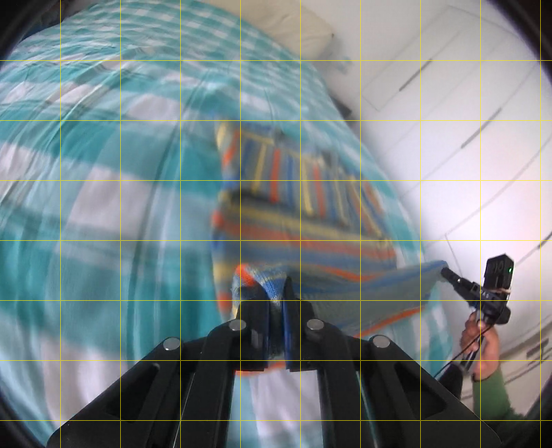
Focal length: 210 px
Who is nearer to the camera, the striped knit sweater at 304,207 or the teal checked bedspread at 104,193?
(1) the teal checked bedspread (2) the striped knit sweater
1

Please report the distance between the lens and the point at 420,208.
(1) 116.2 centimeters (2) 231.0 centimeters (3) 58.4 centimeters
1

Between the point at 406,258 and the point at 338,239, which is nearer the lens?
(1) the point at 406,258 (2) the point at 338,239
2

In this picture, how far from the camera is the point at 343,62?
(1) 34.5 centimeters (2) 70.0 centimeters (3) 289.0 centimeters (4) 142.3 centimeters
4

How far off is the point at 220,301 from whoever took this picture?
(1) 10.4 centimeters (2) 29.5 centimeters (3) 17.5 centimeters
3

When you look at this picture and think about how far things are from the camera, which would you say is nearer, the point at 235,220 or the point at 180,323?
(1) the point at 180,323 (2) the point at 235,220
1

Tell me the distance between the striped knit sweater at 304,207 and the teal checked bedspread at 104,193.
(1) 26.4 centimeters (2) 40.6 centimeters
1

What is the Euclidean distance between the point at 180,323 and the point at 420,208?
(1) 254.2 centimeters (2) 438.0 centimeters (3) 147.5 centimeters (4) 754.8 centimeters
3

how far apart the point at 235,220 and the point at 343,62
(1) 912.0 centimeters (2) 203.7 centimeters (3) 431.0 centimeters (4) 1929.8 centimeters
2

